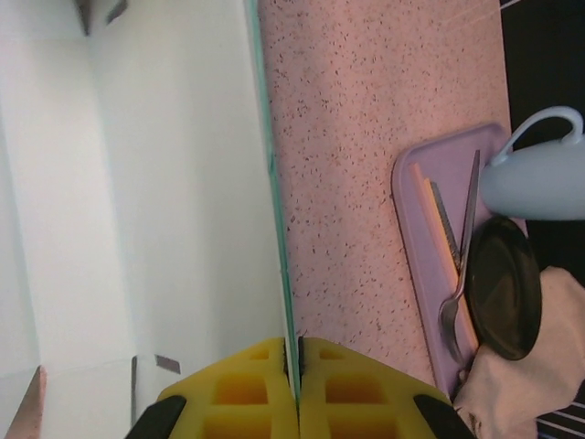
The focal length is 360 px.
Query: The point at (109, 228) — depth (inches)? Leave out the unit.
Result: 6
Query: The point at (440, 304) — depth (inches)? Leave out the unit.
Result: 13
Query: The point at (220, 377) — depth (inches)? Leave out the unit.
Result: 3
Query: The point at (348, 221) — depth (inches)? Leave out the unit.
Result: 11
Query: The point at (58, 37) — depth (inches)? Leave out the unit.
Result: 6
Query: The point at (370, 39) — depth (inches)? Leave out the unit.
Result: 12
